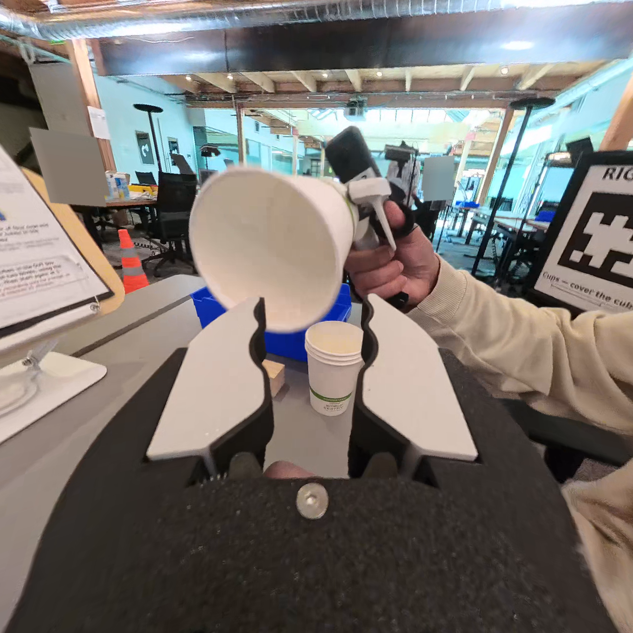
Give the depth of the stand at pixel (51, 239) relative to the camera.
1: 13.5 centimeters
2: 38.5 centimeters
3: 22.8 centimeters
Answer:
2: 38.5 centimeters
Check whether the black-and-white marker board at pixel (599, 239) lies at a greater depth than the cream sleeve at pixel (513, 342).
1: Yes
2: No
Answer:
1: Yes
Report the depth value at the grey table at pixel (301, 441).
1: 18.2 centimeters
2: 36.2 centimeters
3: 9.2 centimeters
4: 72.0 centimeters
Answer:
2: 36.2 centimeters
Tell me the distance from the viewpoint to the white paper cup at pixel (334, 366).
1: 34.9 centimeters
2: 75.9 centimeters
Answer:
1: 34.9 centimeters
